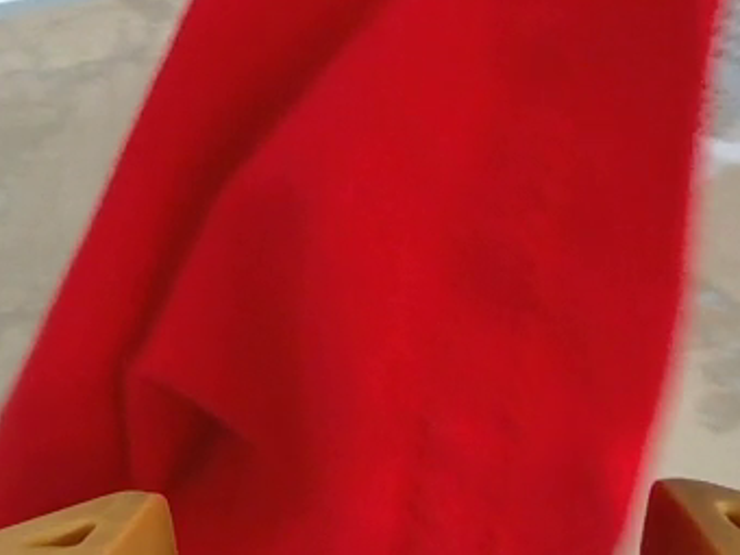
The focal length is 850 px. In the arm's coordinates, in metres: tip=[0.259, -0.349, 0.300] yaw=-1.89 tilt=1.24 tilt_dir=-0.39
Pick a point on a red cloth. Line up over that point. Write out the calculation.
Red cloth: pixel (368, 305)
Going straight down, the gripper lands at: (403, 523)
Offset right in the picture ~ -0.009 m
Offset up in the picture ~ 0.010 m
Picture right, in the arm's axes = (cos(yaw), sin(yaw)) = (cos(-1.89), sin(-1.89)) = (-0.314, -0.949)
Picture up, in the arm's axes = (-sin(yaw), cos(yaw)) = (0.949, -0.314)
Move = offset right * picture right + offset up * picture up = -0.009 * (-0.314, -0.949) + 0.010 * (0.949, -0.314) = (0.012, 0.005) m
New position = tip + move = (0.259, -0.349) + (0.012, 0.005) = (0.271, -0.344) m
Distance to move = sqrt(0.012**2 + 0.005**2) = 0.013 m
Lined up already (within 0.02 m)? 0.013 < 0.02, so yes
